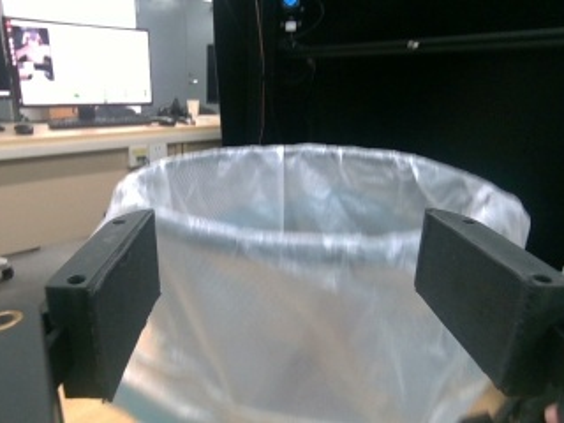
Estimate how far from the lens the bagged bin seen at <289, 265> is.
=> about 0.5 ft
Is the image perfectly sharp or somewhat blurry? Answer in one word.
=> Blurry
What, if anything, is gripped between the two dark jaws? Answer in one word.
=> Nothing
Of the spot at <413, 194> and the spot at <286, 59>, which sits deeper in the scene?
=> the spot at <286, 59>
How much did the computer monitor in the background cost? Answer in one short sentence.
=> The photo can't tell us what the monitor cost.
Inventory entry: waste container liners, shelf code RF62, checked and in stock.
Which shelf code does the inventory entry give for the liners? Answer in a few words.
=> Shelf code RF62
